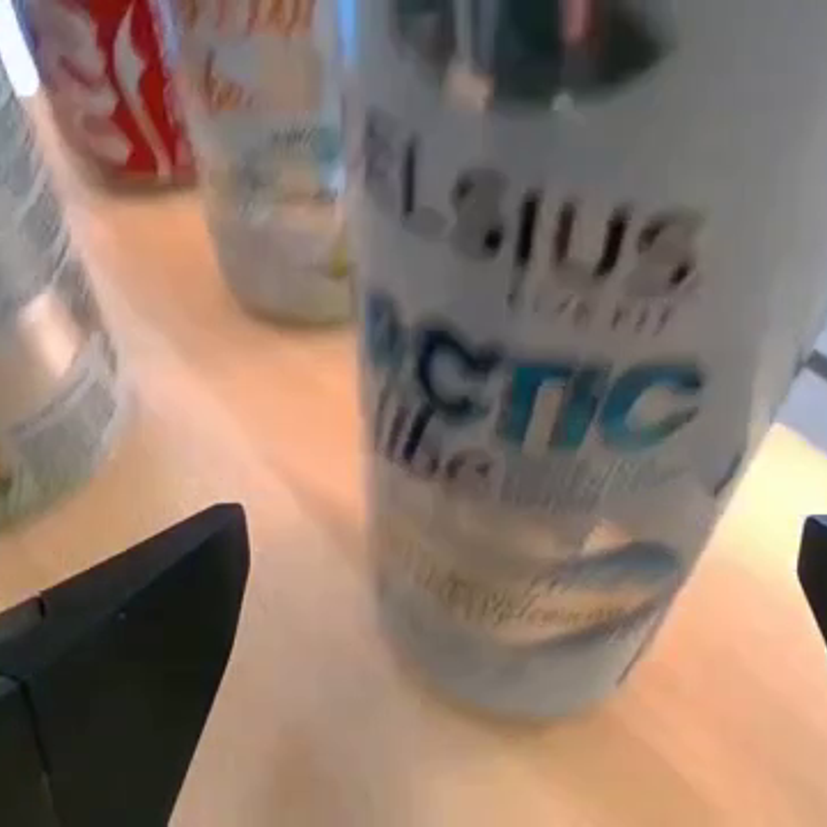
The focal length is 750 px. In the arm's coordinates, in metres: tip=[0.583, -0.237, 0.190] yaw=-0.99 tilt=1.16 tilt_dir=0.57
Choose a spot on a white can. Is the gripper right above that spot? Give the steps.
White can: at (573, 345)
Where the gripper would land: (516, 673)
Gap right in the picture ≈ -0.001 m
Gap up in the picture ≈ -0.007 m, ignoring height (the point only appears above the landing spot because of the viewpoint)
Picture right, in the arm's axes = (cos(yaw), sin(yaw)) = (cos(-0.99), sin(-0.99)) = (0.549, -0.836)
Picture up, in the arm's axes = (-sin(yaw), cos(yaw)) = (0.836, 0.549)
Move = gap right · picture right + gap up · picture up = -0.001 · (0.549, -0.836) + (-0.007) · (0.836, 0.549) = (-0.006, -0.003) m
New position = tip + move = (0.583, -0.237) + (-0.006, -0.003) = (0.577, -0.240) m
Distance to move = √((-0.006)² + (-0.003)²) = 0.007 m
Lined up (within 0.02 m)? 0.007 < 0.02, so yes
